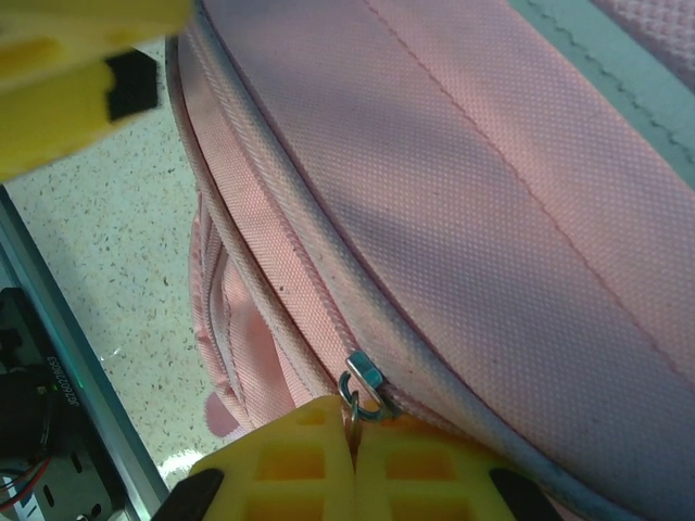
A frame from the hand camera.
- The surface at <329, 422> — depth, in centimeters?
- 7.9 cm
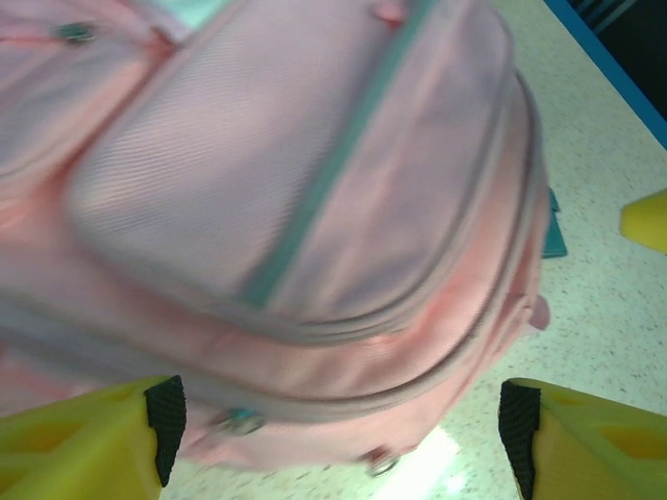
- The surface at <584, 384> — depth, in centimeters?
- 33.0 cm
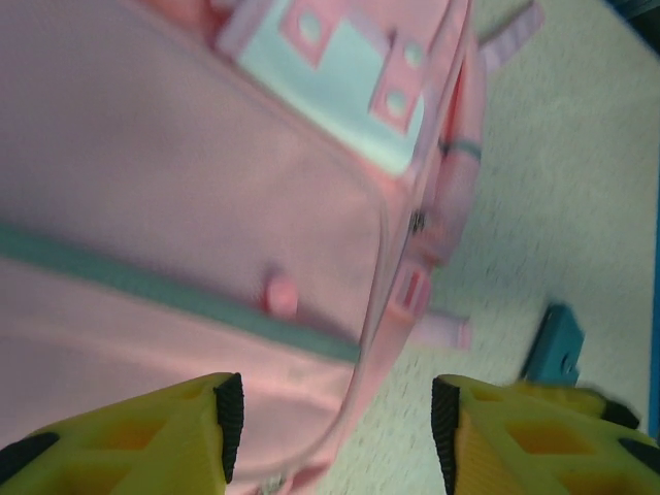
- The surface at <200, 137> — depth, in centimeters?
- 14.7 cm
